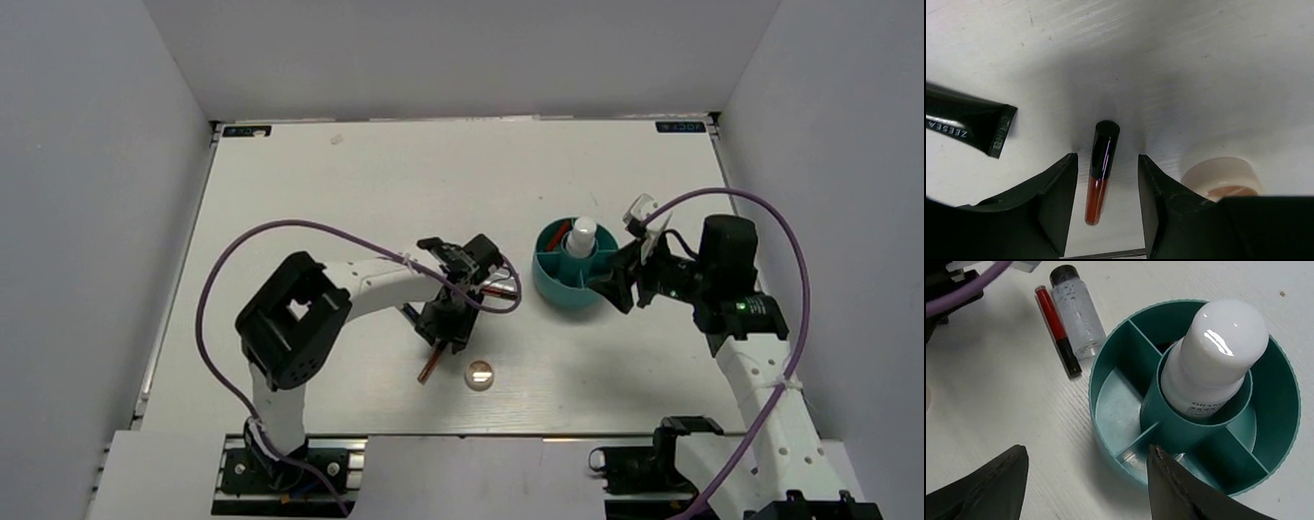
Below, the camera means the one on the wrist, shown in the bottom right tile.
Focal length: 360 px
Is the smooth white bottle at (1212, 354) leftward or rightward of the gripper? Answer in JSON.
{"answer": "right"}
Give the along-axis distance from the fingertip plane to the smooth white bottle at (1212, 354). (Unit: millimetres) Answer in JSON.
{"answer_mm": 44}
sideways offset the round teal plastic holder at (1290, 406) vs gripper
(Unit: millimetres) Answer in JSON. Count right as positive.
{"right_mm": 142}
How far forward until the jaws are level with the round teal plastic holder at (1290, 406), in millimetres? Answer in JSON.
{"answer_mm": 89}
